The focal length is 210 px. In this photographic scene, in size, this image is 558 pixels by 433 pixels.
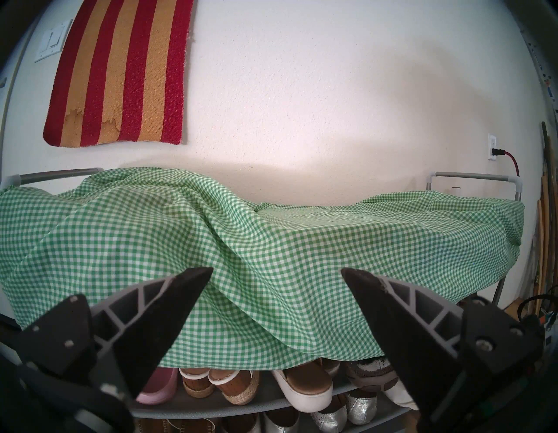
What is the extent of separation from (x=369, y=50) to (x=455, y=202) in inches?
19.22

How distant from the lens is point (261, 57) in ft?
1.561

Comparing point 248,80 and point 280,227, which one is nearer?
point 280,227

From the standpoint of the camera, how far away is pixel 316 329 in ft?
0.643

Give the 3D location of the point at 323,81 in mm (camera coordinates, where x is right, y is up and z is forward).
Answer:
(120, 344, 517)

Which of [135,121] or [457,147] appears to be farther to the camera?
[457,147]

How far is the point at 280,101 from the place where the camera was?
50.2cm

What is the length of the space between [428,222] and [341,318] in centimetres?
17.4

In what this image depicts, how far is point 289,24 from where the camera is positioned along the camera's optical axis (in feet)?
1.557

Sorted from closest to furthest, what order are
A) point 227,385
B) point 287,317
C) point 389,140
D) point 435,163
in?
1. point 287,317
2. point 227,385
3. point 389,140
4. point 435,163

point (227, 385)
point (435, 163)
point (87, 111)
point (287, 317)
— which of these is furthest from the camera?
point (435, 163)

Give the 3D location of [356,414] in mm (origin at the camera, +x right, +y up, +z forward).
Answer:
(160, -404, 354)

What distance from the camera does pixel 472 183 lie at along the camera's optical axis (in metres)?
0.693

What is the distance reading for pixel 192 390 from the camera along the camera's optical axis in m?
0.286

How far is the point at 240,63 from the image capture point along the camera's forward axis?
0.468 meters

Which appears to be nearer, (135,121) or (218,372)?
(218,372)

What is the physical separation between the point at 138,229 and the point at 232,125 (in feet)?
1.258

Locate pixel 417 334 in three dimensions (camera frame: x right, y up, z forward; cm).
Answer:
(4.6, -3.9, 6.1)

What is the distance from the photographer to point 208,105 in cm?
46.8

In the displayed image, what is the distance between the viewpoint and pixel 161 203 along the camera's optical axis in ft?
0.753

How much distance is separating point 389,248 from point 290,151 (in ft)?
1.235

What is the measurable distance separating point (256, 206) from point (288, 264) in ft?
1.011

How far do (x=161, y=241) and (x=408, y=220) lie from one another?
0.284 metres
